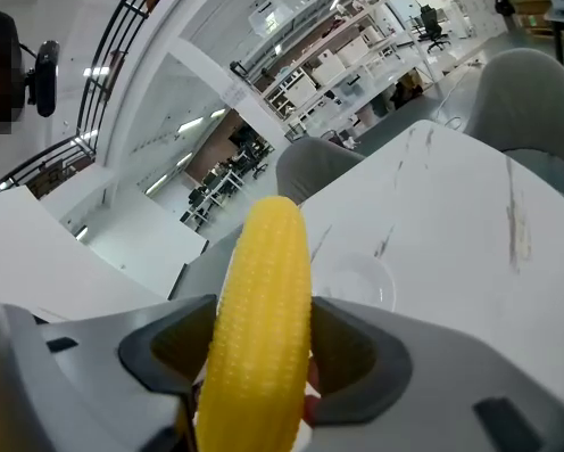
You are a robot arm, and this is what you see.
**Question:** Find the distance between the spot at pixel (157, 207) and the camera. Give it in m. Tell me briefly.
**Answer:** Around 3.8 m.

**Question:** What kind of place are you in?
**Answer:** A bright, open office-like space

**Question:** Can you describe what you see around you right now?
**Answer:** I'm holding a yellow corn cob in my gripper beside a white table with dark marble-like veins, and a round white plate is on the table. Grey chairs stand around it. Behind them is a bright, open office-like space with desks, shelves and a black-railed upper level, all seen at a tilt.

